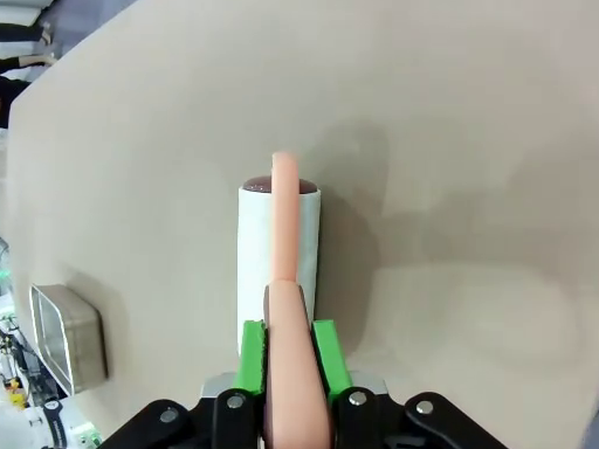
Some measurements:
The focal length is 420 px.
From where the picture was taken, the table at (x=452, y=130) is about 20 cm away.
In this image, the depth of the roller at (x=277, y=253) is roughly 17 cm.
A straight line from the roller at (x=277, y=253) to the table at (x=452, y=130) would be 11 cm long.
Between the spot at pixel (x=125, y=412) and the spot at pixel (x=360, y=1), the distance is 52 cm.
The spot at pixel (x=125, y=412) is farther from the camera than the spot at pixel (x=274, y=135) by 20 cm.
